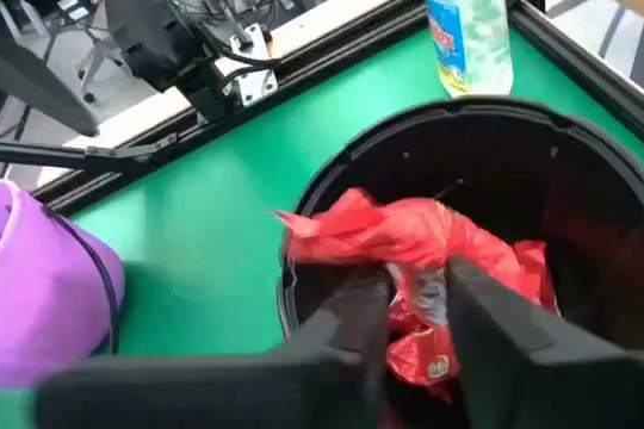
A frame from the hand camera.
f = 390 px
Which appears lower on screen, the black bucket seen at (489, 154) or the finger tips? The finger tips
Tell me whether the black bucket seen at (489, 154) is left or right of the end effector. Right
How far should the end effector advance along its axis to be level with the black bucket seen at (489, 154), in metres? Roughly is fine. 0.14 m
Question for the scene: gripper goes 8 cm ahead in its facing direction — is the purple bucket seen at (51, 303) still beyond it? Yes
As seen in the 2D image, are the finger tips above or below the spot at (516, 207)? Below
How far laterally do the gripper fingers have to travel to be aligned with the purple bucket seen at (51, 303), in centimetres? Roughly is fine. 28 cm to the left
